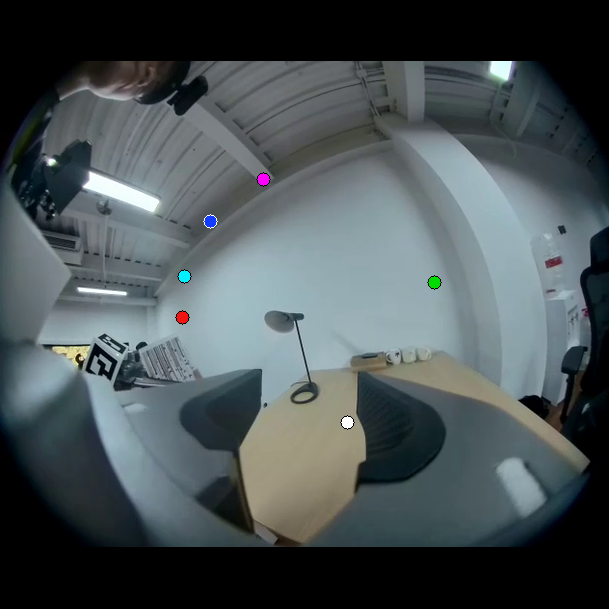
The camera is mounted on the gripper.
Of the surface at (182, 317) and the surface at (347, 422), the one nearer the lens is the surface at (347, 422).
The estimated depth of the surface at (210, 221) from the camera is 1.74 m.
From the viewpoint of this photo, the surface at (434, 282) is 0.78 m away.
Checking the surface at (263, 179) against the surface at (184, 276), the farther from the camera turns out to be the surface at (184, 276).
